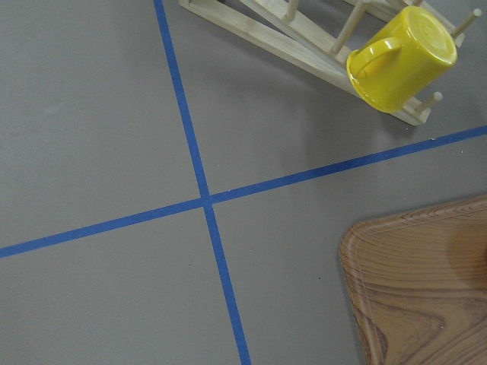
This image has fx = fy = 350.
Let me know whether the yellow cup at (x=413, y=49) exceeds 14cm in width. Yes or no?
no

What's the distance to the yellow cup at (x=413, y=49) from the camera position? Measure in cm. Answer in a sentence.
The distance from the camera to the yellow cup at (x=413, y=49) comes out to 29.2cm.

